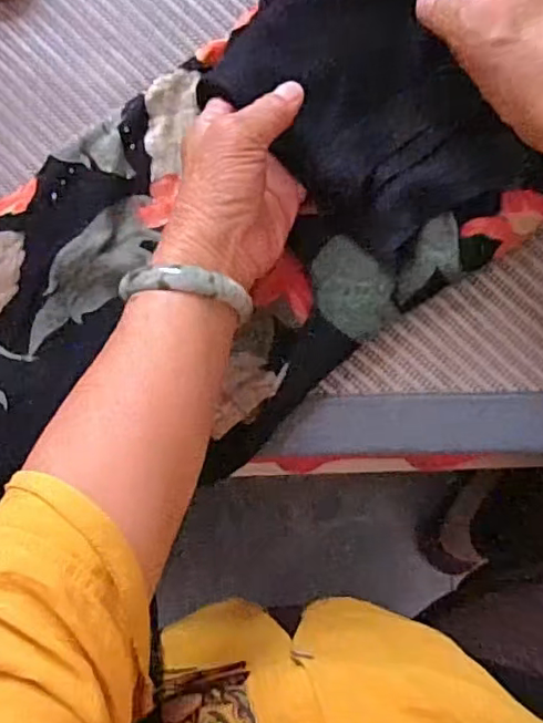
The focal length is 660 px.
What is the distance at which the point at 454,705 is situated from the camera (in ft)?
1.129

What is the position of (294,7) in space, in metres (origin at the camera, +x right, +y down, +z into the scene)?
(0.011, -0.210, 0.406)

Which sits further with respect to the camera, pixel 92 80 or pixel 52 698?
pixel 92 80

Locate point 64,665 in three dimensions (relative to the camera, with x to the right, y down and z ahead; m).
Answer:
(-0.077, 0.114, 0.232)

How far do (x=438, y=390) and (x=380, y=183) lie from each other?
0.133m

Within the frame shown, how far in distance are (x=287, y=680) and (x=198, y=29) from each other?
39.7cm

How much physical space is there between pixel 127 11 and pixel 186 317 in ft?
0.779

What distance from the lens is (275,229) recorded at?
379mm

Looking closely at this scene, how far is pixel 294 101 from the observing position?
0.370 m

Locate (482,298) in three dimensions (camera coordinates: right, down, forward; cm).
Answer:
(13.0, -3.9, 43.6)

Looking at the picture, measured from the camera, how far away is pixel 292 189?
40.5cm

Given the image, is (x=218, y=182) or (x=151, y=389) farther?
(x=218, y=182)

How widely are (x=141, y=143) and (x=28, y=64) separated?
97 mm

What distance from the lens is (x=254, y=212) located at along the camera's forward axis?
35.2cm

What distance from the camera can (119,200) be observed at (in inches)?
16.14

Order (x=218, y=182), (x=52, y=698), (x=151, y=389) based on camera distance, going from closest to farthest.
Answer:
(x=52, y=698) < (x=151, y=389) < (x=218, y=182)

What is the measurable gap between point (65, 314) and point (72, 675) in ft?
0.775

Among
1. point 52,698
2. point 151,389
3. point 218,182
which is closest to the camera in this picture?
point 52,698

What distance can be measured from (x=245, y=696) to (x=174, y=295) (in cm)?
21.4

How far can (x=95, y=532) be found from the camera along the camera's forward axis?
26.5 centimetres

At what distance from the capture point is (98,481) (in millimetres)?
276

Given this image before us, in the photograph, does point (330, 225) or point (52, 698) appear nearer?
point (52, 698)

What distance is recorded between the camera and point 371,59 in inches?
16.23
